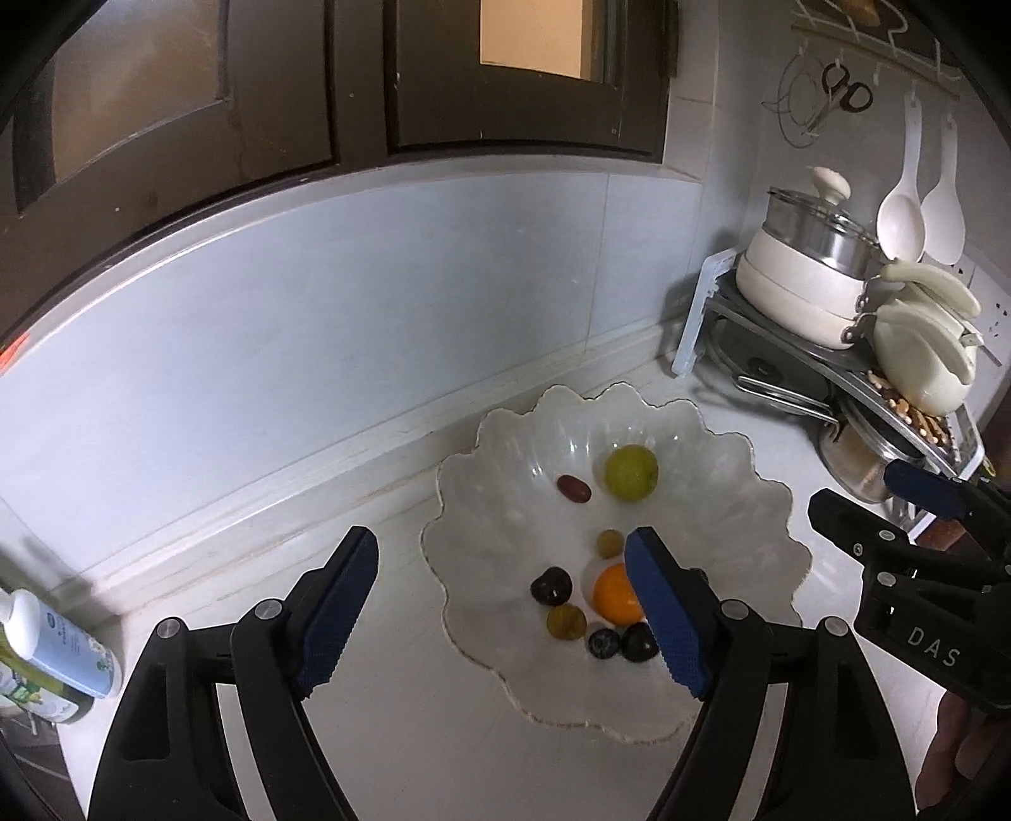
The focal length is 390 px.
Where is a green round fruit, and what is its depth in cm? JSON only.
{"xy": [630, 472], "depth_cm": 30.1}
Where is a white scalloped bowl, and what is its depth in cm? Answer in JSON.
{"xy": [503, 525], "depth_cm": 29.3}
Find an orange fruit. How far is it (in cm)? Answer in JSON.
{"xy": [616, 602], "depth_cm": 23.0}
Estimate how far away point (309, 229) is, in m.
0.187
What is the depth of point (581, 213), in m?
0.298
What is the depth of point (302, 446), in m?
0.277
